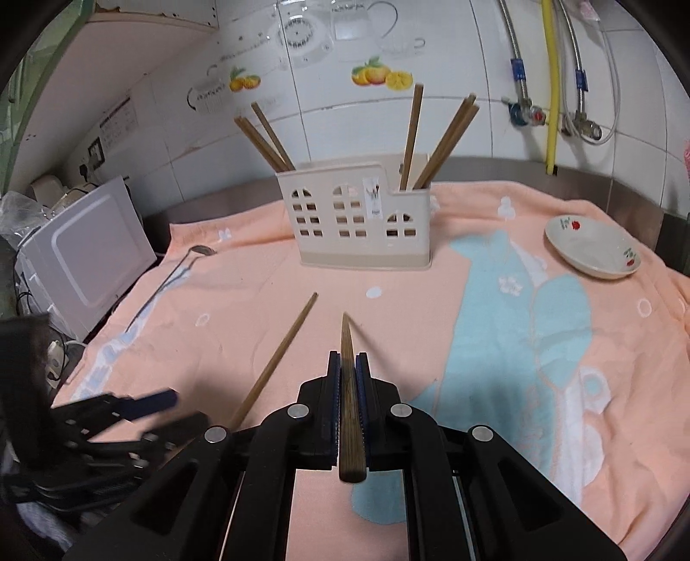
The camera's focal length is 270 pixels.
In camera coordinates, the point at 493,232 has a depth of 15.2 inches.
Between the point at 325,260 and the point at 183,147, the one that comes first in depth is the point at 325,260.
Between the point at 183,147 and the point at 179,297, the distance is 13.5 inches.
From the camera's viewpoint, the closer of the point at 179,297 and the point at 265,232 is the point at 179,297.
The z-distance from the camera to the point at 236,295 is 14.2 inches.
